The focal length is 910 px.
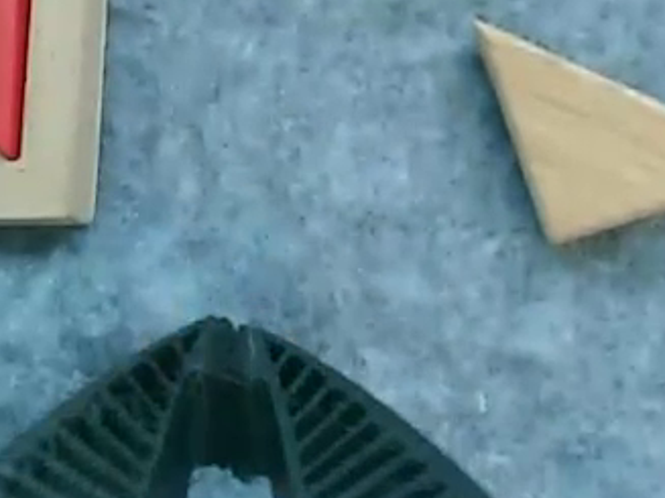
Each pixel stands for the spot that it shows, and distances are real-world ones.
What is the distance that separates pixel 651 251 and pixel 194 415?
2.70 inches

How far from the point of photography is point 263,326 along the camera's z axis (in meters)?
0.138

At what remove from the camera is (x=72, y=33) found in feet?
0.470

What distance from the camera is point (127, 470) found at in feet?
0.325

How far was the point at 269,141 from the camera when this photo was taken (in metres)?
0.142

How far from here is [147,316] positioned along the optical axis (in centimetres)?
14.1

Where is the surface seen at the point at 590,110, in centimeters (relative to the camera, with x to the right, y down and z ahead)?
(3.6, -1.9, 12.8)

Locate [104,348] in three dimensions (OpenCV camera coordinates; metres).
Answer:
(-0.035, 0.015, 0.142)

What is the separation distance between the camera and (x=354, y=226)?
139mm

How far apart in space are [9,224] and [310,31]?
0.057 metres

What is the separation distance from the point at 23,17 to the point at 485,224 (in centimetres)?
8.0

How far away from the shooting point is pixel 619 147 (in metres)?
0.127

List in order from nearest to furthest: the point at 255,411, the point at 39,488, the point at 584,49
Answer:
the point at 39,488, the point at 255,411, the point at 584,49

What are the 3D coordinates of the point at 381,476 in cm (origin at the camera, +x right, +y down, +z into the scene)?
(0.5, 2.4, 9.8)

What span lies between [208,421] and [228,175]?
4.2 cm

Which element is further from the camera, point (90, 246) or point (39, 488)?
point (90, 246)

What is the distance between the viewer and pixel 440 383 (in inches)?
5.36

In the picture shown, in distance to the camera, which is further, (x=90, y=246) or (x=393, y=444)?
(x=90, y=246)

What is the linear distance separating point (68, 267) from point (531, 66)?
0.253ft

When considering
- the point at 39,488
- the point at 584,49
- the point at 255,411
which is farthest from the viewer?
the point at 584,49

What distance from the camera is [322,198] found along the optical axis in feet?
0.458

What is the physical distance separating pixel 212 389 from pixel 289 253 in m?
0.031

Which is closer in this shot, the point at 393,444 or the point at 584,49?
the point at 393,444
